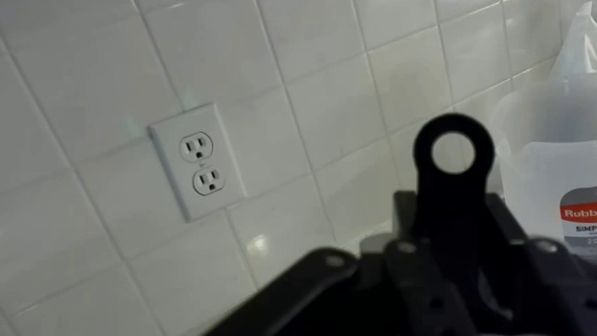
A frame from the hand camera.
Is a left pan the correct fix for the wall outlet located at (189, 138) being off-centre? yes
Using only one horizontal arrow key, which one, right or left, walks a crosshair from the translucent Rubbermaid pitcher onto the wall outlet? left
